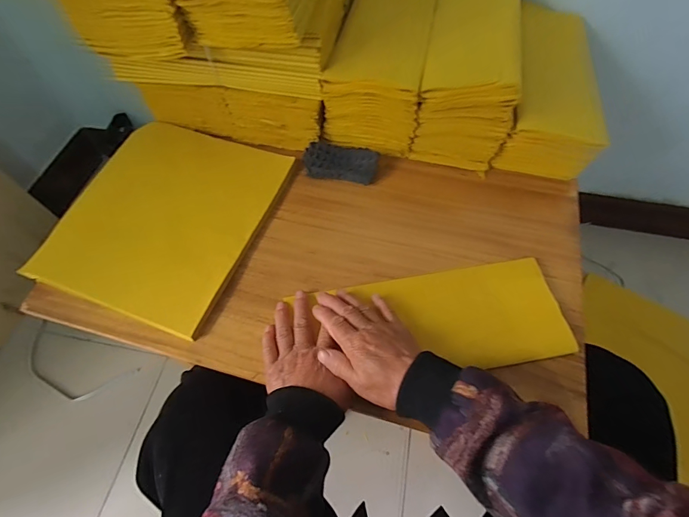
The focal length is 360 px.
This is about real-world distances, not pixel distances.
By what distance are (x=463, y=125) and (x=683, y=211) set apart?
90.6 centimetres

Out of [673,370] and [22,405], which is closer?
[673,370]

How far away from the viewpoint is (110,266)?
46.7cm

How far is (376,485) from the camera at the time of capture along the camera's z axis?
74.3 cm

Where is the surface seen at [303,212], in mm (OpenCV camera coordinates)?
(-58, -65, 520)

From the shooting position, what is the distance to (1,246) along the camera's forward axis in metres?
0.865

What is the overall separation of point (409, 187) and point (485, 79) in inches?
6.46

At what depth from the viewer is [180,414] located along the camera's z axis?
400 millimetres

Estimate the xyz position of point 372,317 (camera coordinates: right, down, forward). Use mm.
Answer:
(30, 64, 398)

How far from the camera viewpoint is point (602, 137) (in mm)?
466

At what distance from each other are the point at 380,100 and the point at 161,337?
40.6 centimetres

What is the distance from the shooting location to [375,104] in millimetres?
494

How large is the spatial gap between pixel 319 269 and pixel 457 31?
0.386 meters

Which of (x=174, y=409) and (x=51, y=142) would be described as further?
(x=51, y=142)

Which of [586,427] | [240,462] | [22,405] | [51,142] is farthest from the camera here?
[51,142]

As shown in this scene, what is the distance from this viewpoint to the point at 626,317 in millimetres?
774

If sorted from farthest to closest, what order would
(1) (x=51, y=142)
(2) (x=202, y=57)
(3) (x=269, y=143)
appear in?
(1) (x=51, y=142)
(3) (x=269, y=143)
(2) (x=202, y=57)

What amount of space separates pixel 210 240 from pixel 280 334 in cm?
17.0

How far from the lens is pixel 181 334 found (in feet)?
1.397

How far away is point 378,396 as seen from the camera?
0.346 metres

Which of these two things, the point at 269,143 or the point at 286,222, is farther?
the point at 269,143

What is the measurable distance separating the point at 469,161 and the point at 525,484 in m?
0.417

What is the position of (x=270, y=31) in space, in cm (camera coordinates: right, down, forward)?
(-8.6, -26.2, 42.0)
